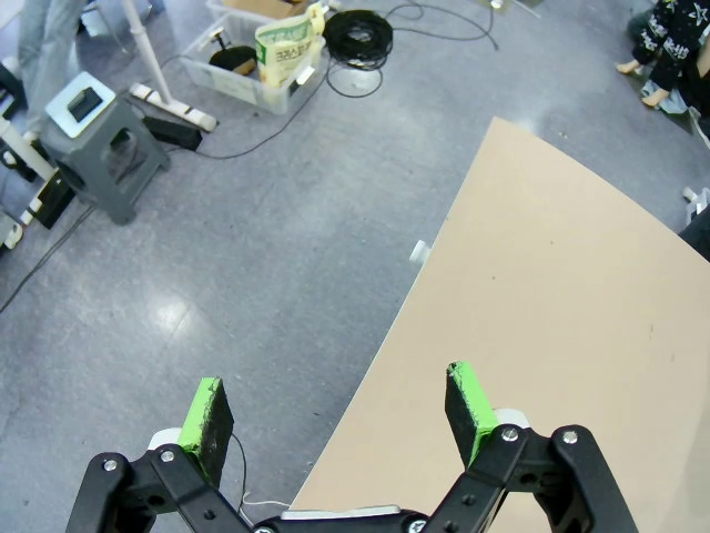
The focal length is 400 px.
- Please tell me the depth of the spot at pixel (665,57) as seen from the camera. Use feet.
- 5.1 feet.
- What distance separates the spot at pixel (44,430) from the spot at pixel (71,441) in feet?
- 0.5 feet.
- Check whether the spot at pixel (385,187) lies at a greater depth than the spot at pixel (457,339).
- Yes.
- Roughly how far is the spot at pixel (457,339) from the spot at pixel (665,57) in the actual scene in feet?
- 8.0 feet.
